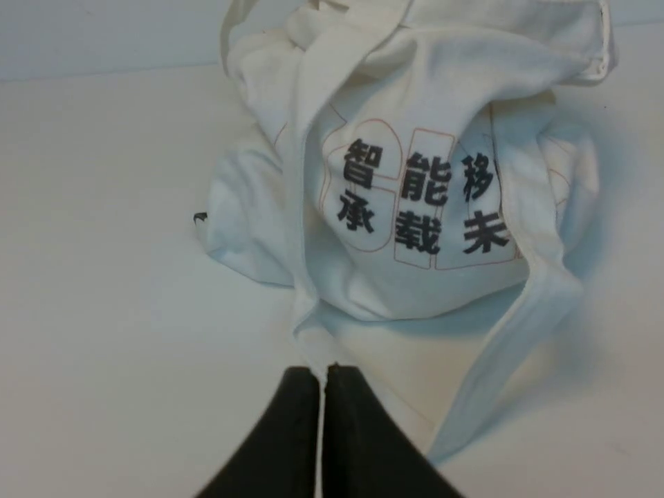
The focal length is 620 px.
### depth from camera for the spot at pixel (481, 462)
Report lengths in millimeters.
258mm

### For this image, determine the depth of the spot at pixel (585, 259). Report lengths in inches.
13.7in

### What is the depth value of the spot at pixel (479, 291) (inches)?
11.4in

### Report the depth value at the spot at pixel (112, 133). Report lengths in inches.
18.3in

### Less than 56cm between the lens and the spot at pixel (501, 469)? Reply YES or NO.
YES

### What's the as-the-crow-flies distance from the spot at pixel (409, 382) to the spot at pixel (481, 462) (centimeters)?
4.8cm

